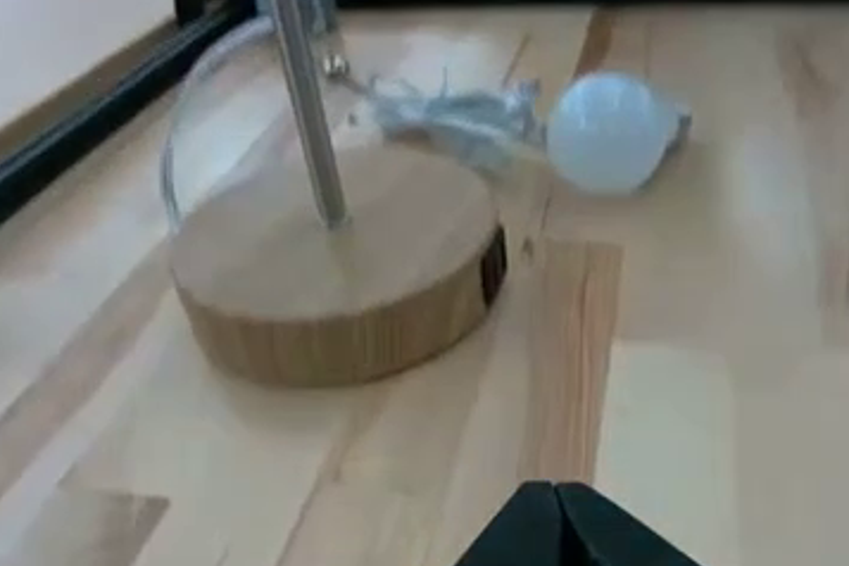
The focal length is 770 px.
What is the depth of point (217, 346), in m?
0.30
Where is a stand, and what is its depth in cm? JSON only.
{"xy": [341, 279], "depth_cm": 29.7}
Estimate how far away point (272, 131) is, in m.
0.48
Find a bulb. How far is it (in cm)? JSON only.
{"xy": [609, 129], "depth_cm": 36.8}
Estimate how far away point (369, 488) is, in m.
0.26
